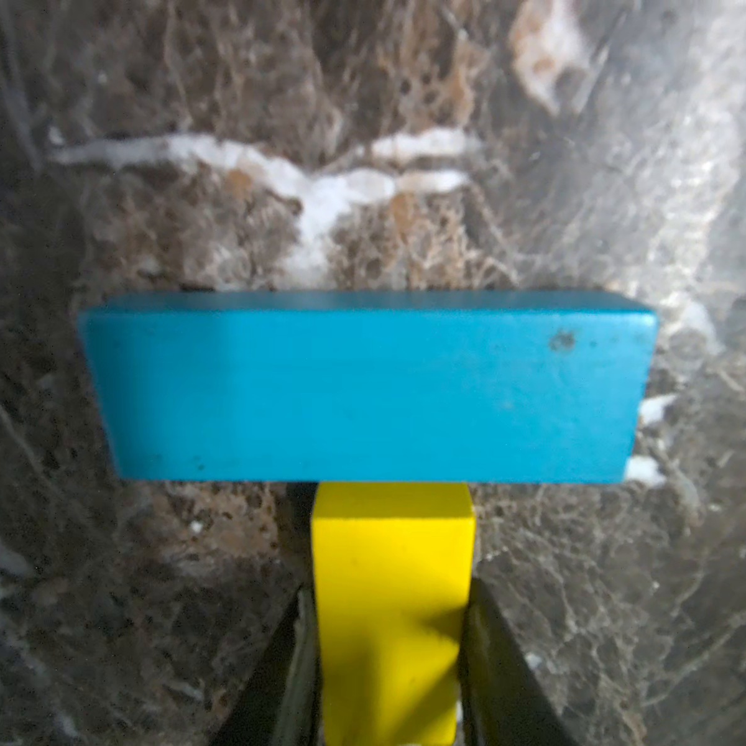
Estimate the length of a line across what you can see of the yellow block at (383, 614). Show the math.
Physical span ≈ 2.8 cm
Edges: (317, 614), (463, 614)
Span in pixels = 463 - 317 = 146 px
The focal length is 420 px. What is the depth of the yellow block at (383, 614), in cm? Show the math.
Distance from the camera = focal length · physical span / span in pixels = 420 · 2.8 / 146 = 8.1 cm
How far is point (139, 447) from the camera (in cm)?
7.3
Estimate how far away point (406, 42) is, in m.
0.065
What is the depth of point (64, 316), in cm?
8.0
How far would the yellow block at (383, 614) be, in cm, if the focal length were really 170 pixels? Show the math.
Distance from the camera = focal length · physical span / span in pixels = 170 · 2.8 / 146 = 3.3 cm
